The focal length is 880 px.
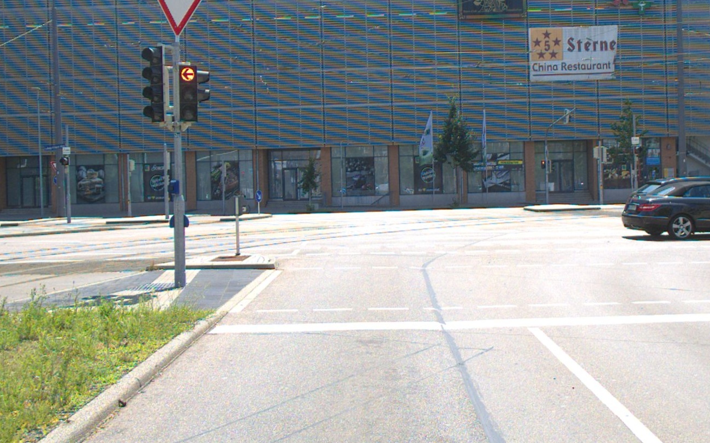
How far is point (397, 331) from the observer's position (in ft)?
31.4

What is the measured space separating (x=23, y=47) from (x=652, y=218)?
62.6m

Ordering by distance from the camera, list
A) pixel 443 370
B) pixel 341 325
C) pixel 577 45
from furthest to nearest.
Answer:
pixel 577 45
pixel 341 325
pixel 443 370

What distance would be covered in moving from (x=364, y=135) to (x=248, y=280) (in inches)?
2173

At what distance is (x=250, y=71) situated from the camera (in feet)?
227

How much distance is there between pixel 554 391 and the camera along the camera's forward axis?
658 centimetres

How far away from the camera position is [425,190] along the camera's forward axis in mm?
69392

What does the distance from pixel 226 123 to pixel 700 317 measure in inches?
2434

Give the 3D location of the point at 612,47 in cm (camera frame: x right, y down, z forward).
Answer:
(2004, -1297, 6735)

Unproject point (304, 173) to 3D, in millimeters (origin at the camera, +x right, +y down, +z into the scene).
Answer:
(-3391, -3163, 60094)

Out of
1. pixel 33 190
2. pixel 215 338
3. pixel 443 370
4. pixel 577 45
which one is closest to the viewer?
pixel 443 370

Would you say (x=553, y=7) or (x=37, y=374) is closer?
(x=37, y=374)

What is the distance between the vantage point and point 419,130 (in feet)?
225

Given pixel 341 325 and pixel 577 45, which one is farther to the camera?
pixel 577 45

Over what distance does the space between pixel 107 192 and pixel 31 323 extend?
63.3 m

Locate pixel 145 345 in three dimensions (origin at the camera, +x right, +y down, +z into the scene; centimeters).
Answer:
(-193, 109, 832)

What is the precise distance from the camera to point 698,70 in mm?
67074

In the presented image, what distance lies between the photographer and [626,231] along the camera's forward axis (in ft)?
80.2

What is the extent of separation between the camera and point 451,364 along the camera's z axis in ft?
25.0

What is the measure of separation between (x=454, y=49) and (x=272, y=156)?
16.9 meters

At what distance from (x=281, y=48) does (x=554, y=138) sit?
2237 centimetres

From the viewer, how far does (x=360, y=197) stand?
6974 centimetres

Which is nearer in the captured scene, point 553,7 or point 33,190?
point 553,7
